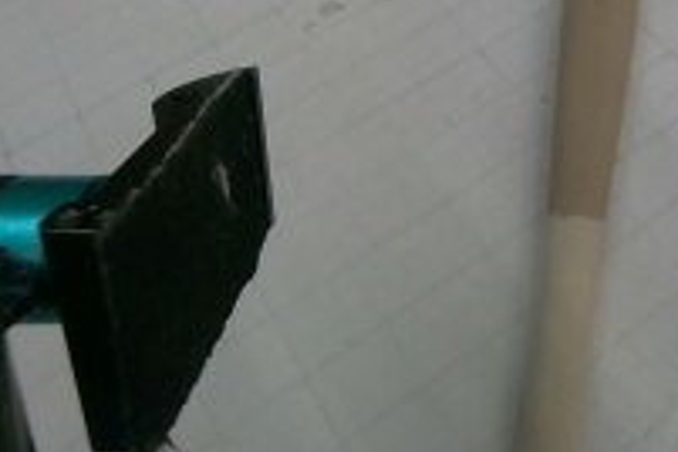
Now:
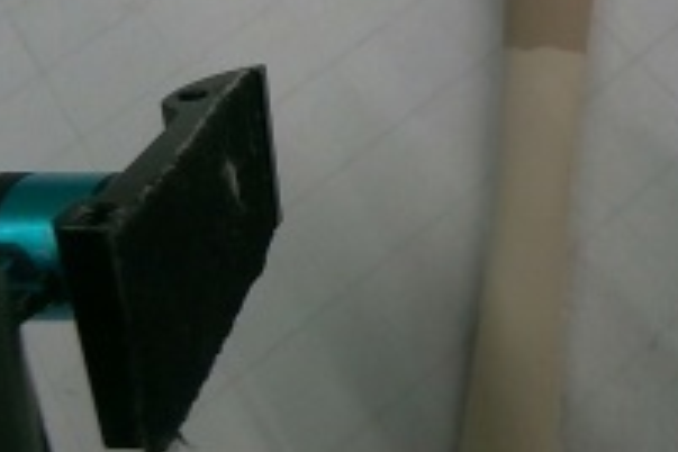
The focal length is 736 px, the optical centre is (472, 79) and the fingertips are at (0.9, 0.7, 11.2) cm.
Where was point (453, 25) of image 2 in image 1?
[512, 194]
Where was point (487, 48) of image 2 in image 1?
[536, 213]
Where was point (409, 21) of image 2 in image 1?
[481, 189]
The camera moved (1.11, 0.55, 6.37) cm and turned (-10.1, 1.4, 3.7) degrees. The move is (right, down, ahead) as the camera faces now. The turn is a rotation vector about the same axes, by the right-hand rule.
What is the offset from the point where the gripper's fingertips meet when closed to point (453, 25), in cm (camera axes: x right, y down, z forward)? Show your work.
Same point in image 1: (512, 194)
Lens distortion: small
With the camera's turn undone = (512, 194) rotated by (10.1, -1.4, -3.7) degrees = (497, 61)
Shift in x = 497 - 453 = 44 px
Pixels from centre = 497 - 472 = 25 px
Depth = (focal length * move right - pixels from centre * move ahead) / shift = (736 * 1.11 - 25 * 6.37) / 44 = (816.96 - 159.25) / 44 = 657.71 / 44 = 14.9 cm
Right of the camera = (x - centre x) * depth / focal length = (453 - 472) * 14.9 / 736 = -0.4 cm
Down from the camera = (y - centre y) * depth / focal length = (25 - 79) * 14.9 / 736 = -1.1 cm
Offset = (right, down, depth) - fingertips = (-0.4, -1.1, 14.9) - (0.9, 0.7, 11.2) = (-1.3, -1.8, 3.7) cm
Between the fingers? no
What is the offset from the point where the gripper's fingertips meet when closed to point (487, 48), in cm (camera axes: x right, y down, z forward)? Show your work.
Same point in image 1: (536, 213)
Lens distortion: small
With the camera's turn undone = (536, 213) rotated by (10.1, -1.4, -3.7) degrees = (521, 78)
Shift in x = 521 - 487 = 34 px
Pixels from centre = 521 - 472 = 49 px
Depth = (focal length * move right - pixels from centre * move ahead) / shift = (736 * 1.11 - 49 * 6.37) / 34 = (816.96 - 312.13) / 34 = 504.83 / 34 = 14.8 cm
Right of the camera = (x - centre x) * depth / focal length = (487 - 472) * 14.8 / 736 = 0.3 cm
Down from the camera = (y - centre y) * depth / focal length = (48 - 79) * 14.8 / 736 = -0.6 cm
Offset = (right, down, depth) - fingertips = (0.3, -0.6, 14.8) - (0.9, 0.7, 11.2) = (-0.6, -1.3, 3.6) cm
Between the fingers? no
